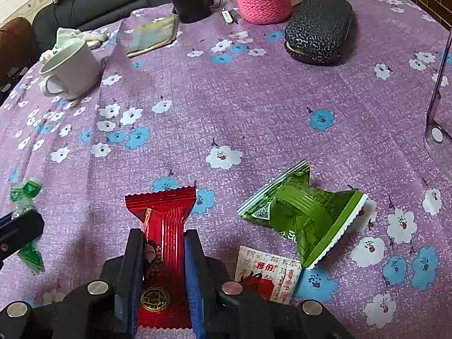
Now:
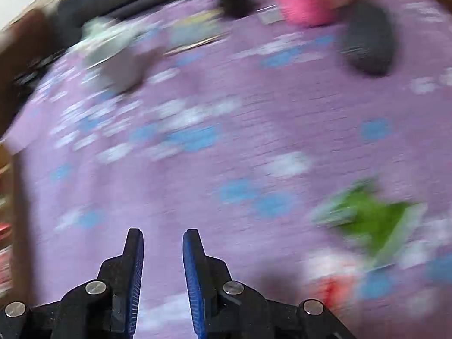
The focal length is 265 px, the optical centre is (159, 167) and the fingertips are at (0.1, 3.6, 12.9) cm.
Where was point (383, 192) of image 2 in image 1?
[324, 184]
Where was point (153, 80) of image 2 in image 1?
[102, 84]
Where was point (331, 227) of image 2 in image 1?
[260, 221]
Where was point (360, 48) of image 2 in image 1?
[309, 39]
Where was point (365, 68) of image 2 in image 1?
[314, 59]
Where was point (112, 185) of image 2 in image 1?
[57, 185]
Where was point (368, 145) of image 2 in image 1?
[308, 136]
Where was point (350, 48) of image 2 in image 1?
[298, 40]
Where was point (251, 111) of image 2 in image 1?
[189, 107]
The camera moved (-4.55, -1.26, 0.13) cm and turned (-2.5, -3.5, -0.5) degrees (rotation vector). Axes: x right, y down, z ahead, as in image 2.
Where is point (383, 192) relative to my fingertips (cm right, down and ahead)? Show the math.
In image 1: (324, 184)
Lens distortion: too large to triangulate
Depth ~ 14.2 cm
Right of the camera ~ 16.4 cm
Down from the camera ~ 1.8 cm
Offset = (right, down, depth) - fingertips = (16.4, 1.8, 14.2) - (0.1, 3.6, 12.9) = (16.3, -1.8, 1.3) cm
Between the fingers? no
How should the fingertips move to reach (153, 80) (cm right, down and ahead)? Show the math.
In image 1: (102, 84)
Lens distortion: too large to triangulate
Depth ~ 34.7 cm
Right of the camera ~ -0.8 cm
Down from the camera ~ -11.7 cm
Offset = (right, down, depth) - fingertips = (-0.8, -11.7, 34.7) - (0.1, 3.6, 12.9) = (-0.9, -15.3, 21.8) cm
Between the fingers? no
